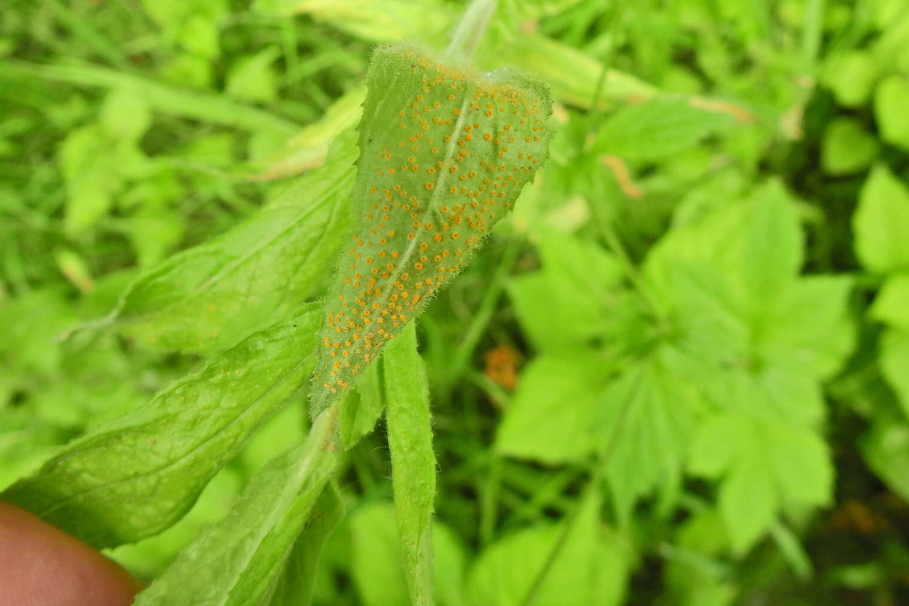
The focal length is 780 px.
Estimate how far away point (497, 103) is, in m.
0.097
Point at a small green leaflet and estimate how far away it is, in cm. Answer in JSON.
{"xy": [421, 194], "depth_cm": 9.0}
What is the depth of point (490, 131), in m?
0.095
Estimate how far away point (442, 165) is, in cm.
9.2
